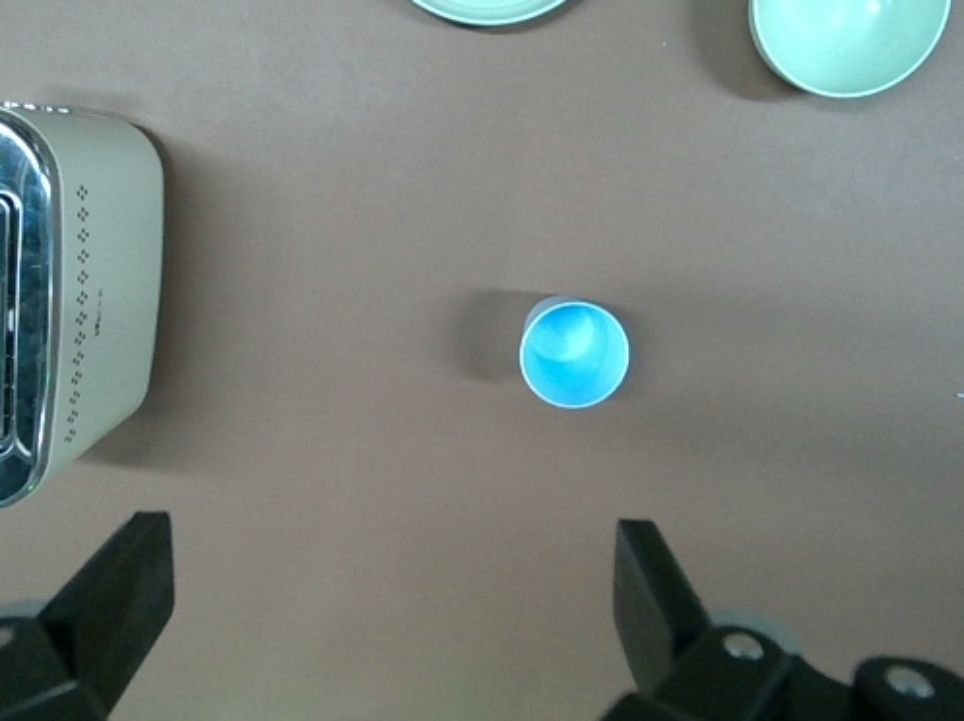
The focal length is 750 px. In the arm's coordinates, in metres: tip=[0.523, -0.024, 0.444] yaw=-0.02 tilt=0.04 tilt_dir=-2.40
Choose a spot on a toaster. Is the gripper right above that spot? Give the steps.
Toaster: at (30, 204)
Spot straight below the gripper: (447, 287)
Gap right in the picture ≈ -0.235 m
Gap up in the picture ≈ 0.076 m
Picture right, in the arm's axes = (cos(yaw), sin(yaw)) = (cos(-0.02), sin(-0.02)) = (1.000, -0.020)
Picture up, in the arm's axes = (-sin(yaw), cos(yaw)) = (0.020, 1.000)
Move = gap right × picture right + gap up × picture up = -0.235 × (1.000, -0.020) + 0.076 × (0.020, 1.000) = (-0.233, 0.081) m
Goal = tip + move = (0.523, -0.024) + (-0.233, 0.081) = (0.290, 0.057) m
Length of the move = √((-0.233)² + 0.081²) = 0.247 m
Lined up (within 0.02 m)? 0.247 ≥ 0.02, so no
